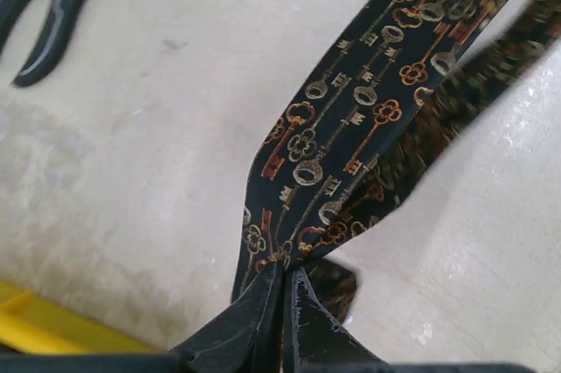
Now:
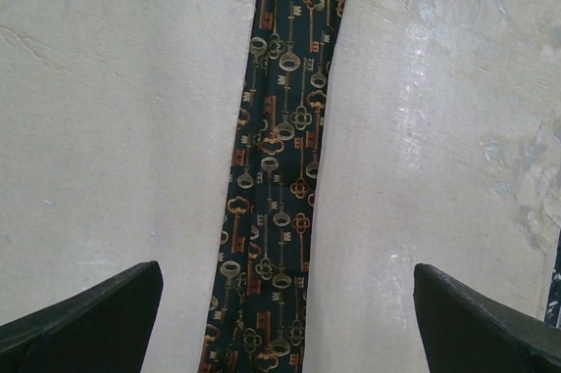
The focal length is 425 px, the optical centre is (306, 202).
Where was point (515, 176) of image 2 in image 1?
out of view
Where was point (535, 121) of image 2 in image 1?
out of view
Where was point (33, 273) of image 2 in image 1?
[266, 62]
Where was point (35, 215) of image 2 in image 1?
[283, 17]
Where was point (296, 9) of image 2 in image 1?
out of view
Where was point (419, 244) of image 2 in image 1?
out of view
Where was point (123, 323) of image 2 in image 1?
on the gripper
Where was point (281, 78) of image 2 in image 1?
out of view
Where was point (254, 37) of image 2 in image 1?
out of view
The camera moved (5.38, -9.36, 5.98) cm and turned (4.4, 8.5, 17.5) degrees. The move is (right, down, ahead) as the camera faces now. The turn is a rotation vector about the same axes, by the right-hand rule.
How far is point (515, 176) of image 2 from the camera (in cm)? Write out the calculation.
Match in image 1: out of view, so can't triangulate
Depth by eye ≈ 25.0 cm
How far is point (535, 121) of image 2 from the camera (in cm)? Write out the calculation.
Match in image 1: out of view, so can't triangulate
Depth by eye ≈ 24.8 cm
